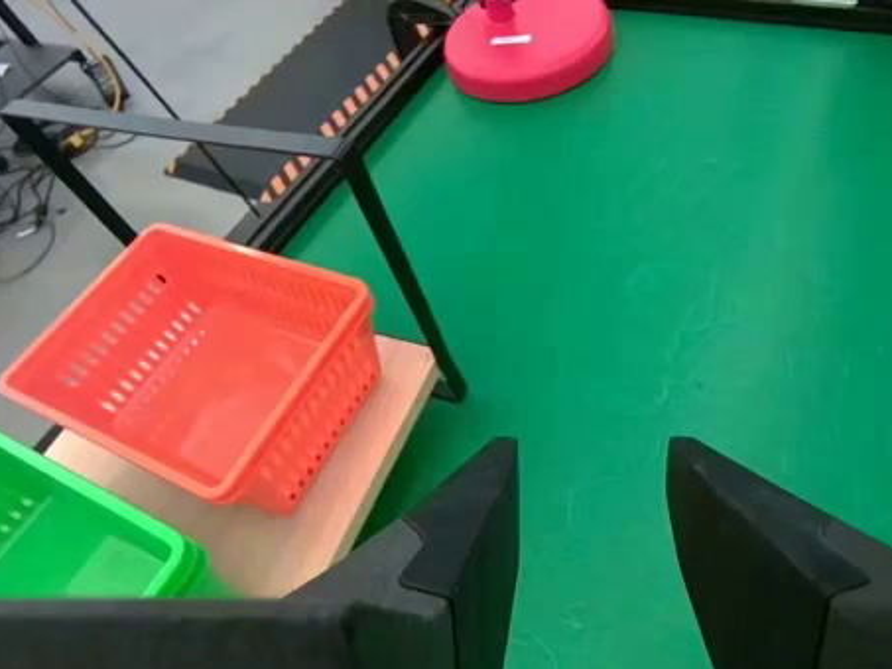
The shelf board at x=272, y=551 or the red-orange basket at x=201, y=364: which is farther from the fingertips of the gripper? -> The red-orange basket.
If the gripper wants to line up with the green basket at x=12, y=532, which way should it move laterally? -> Left.
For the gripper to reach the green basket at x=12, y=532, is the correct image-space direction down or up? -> Down.
